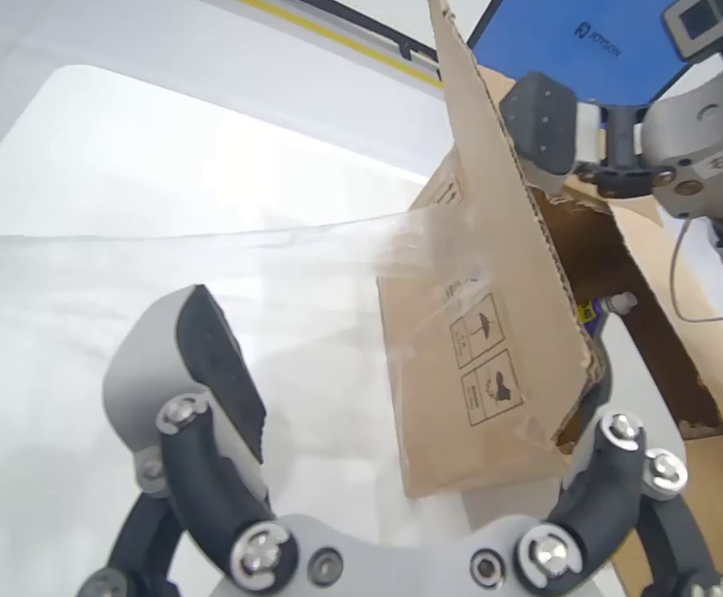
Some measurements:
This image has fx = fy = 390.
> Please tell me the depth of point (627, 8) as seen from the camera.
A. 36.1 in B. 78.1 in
B
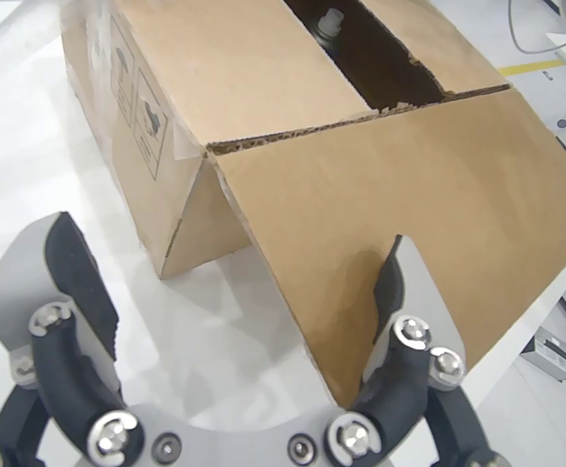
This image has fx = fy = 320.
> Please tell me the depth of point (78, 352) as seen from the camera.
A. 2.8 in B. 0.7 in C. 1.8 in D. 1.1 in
A
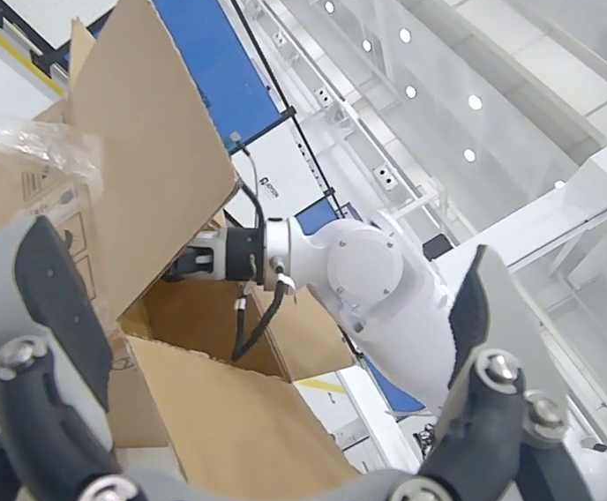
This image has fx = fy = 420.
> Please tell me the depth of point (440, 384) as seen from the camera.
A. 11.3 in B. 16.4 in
B
